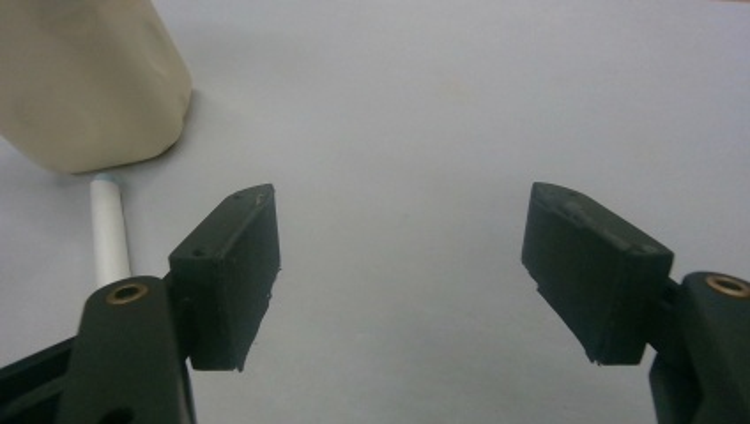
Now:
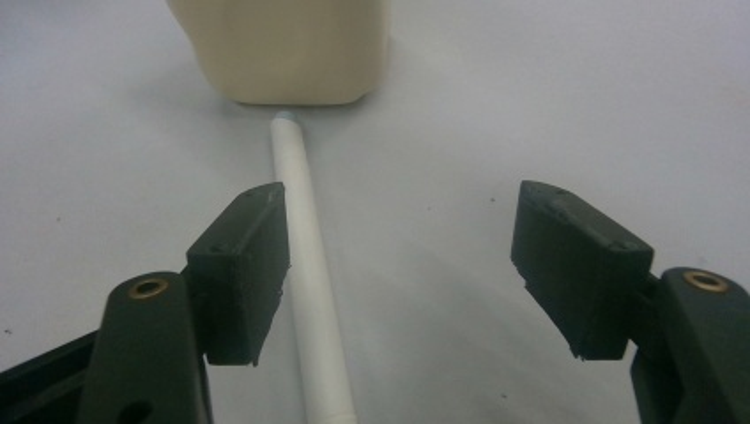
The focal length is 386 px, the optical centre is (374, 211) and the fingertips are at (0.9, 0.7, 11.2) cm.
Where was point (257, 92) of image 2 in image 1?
[75, 163]
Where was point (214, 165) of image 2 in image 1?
[48, 229]
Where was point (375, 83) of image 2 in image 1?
[179, 134]
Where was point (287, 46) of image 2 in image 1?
[80, 125]
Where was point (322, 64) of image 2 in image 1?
[117, 132]
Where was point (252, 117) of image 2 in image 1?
[79, 183]
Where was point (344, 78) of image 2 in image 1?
[141, 138]
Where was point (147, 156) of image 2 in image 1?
out of view
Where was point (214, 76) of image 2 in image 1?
[36, 158]
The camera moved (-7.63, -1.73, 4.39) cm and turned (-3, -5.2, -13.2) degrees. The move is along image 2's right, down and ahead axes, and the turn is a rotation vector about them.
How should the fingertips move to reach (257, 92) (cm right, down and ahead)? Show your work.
Same point in image 1: (75, 163)
Lens distortion: small
Corrected for the turn = (75, 163) rotated by (3, 5.2, 13.2) degrees = (144, 86)
Shift in x = 144 - 257 = -113 px
Pixels from centre = 144 - 374 = -230 px
Depth = (focal length · move right - pixels from centre · move ahead) / shift = (386 · (-7.63) - (-230) · 4.39) / (-113) = (-2945.18 - (-1009.7)) / (-113) = -1935.48 / (-113) = 17.1 cm
Right of the camera = (x - centre x) · depth / focal length = (257 - 374) · 17.1 / 386 = -5.2 cm
Down from the camera = (y - centre y) · depth / focal length = (92 - 211) · 17.1 / 386 = -5.3 cm
Offset = (right, down, depth) - fingertips = (-5.2, -5.3, 17.1) - (0.9, 0.7, 11.2) = (-6.1, -6.0, 5.9) cm
Between the fingers? no
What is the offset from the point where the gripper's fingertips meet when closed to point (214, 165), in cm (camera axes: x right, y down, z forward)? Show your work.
Same point in image 1: (48, 229)
Lens distortion: small
Corrected for the turn = (48, 229) rotated by (3, 5.2, 13.2) degrees = (109, 142)
Shift in x = 109 - 214 = -105 px
Pixels from centre = 109 - 374 = -265 px
Depth = (focal length · move right - pixels from centre · move ahead) / shift = (386 · (-7.63) - (-265) · 4.39) / (-105) = (-2945.18 - (-1163.35)) / (-105) = -1781.83 / (-105) = 17.0 cm
Right of the camera = (x - centre x) · depth / focal length = (214 - 374) · 17.0 / 386 = -7.0 cm
Down from the camera = (y - centre y) · depth / focal length = (165 - 211) · 17.0 / 386 = -2.0 cm
Offset = (right, down, depth) - fingertips = (-7.0, -2.0, 17.0) - (0.9, 0.7, 11.2) = (-7.9, -2.7, 5.8) cm
Between the fingers? no
